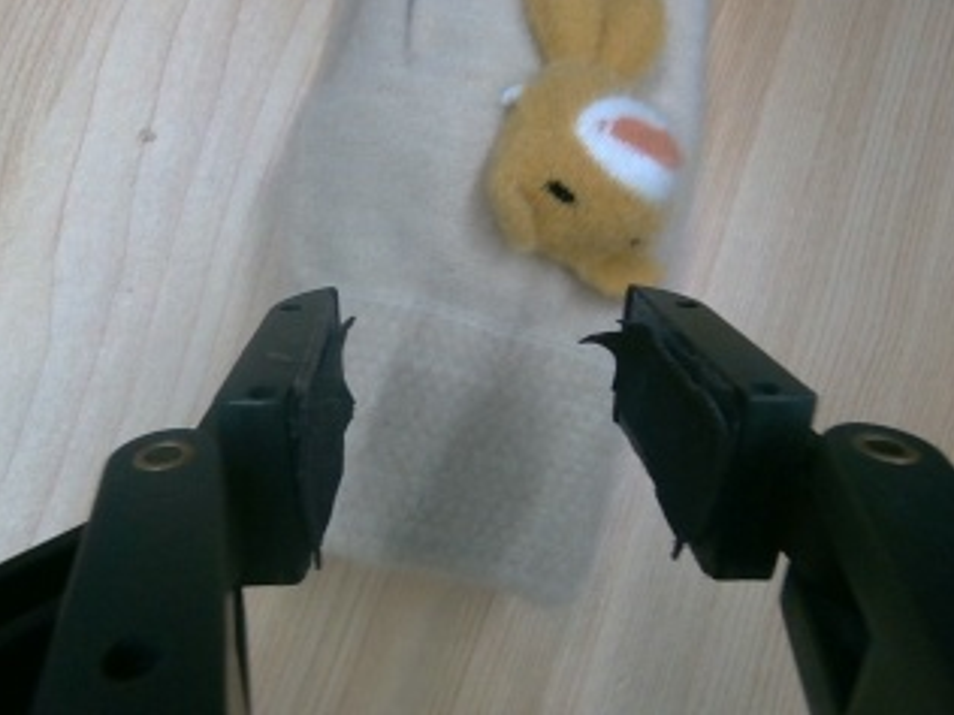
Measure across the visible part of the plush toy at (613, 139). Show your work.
Real size ≈ 3.4 cm
Opposite edges: (507, 119), (682, 152)
Apparent size = √((682 − 507)² + (152 − 119)²) = 178 px
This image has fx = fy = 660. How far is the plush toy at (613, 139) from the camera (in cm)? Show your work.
Distance = focal length × real size / apparent size = 660 × 3.4 / 178 = 12.6 cm
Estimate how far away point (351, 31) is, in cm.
16.1
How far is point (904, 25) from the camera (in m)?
0.19
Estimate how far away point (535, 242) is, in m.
0.13
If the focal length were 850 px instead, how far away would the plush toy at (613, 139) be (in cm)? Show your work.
Distance = focal length × real size / apparent size = 850 × 3.4 / 178 = 16.2 cm
